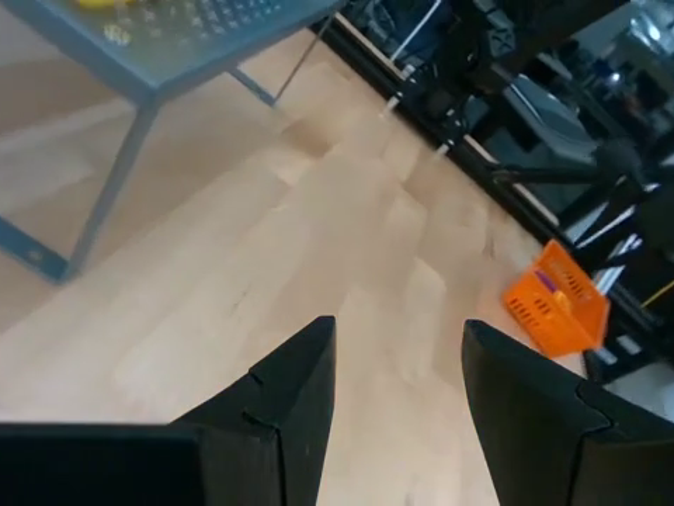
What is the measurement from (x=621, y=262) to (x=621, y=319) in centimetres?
12.4

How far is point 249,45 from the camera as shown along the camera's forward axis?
0.224 meters

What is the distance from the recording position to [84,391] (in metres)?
0.216

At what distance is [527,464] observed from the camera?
0.237 ft

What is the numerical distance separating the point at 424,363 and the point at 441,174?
33.8 centimetres

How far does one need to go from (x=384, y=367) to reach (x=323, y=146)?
25.0 centimetres

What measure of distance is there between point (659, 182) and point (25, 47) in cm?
58.2

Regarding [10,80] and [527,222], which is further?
[527,222]

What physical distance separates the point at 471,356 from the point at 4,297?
225 millimetres

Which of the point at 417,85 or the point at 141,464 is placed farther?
the point at 417,85

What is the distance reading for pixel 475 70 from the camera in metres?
0.639

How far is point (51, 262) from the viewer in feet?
0.799

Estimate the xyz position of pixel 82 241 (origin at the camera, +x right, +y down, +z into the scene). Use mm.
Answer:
(-121, -6, 219)

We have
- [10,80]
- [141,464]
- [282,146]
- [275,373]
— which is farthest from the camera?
[282,146]

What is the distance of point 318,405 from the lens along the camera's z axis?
0.270ft

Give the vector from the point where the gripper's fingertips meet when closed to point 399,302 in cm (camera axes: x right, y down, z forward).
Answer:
(4.1, 2.4, 29.1)

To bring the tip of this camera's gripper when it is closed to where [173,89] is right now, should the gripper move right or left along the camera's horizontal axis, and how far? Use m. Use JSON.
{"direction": "left", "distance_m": 0.075}

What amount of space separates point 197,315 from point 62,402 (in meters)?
0.085

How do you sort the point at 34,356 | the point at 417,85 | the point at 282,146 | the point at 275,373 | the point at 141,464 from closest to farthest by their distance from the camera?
the point at 141,464 → the point at 275,373 → the point at 34,356 → the point at 282,146 → the point at 417,85

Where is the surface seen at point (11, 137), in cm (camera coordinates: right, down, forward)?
(-19.3, -6.9, 27.5)

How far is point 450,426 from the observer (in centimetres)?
34.3

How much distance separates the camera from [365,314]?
36.5cm

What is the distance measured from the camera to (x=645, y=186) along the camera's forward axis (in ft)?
1.553

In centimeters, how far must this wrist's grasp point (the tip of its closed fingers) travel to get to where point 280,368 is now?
3.9

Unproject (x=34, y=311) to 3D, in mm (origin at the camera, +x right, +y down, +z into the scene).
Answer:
(-147, 28, 224)

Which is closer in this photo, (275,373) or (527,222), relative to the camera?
(275,373)

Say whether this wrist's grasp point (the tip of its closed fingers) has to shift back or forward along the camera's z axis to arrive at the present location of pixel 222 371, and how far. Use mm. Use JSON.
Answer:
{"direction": "forward", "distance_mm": 153}
